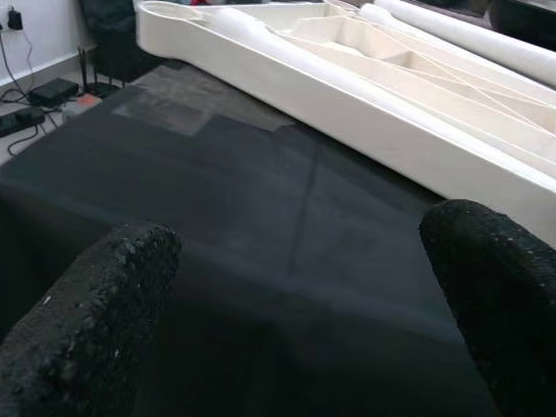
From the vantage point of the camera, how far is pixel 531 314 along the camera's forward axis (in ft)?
0.219

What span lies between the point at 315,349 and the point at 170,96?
8.92 inches

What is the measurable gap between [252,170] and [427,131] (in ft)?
0.390

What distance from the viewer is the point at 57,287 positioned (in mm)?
66

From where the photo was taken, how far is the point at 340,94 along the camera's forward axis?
304mm

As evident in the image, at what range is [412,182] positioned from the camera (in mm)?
301

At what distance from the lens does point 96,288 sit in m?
0.065

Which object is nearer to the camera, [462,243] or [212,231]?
[462,243]

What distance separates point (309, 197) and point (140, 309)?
0.590 ft

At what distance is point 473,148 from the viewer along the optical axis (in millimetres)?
269

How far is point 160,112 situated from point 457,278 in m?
0.253

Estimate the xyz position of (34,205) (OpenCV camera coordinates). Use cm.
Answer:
(-11.4, -0.1, 19.2)

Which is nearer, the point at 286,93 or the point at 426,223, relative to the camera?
the point at 426,223

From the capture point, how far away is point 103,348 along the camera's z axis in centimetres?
6.4

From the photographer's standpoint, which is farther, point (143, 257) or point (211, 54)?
point (211, 54)

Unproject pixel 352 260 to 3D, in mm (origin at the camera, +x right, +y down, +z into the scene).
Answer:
(38, 26, 213)

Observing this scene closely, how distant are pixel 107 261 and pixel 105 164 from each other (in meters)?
0.172

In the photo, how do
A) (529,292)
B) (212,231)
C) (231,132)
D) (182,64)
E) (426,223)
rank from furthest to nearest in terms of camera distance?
(182,64) → (231,132) → (212,231) → (426,223) → (529,292)

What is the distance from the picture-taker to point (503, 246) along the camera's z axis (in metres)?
0.074

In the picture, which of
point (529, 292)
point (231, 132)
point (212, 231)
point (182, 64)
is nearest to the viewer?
point (529, 292)

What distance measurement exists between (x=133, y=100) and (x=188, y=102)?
0.041m

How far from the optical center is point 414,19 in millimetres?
567

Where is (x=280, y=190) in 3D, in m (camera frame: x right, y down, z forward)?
(0.002, -0.011, 0.250)
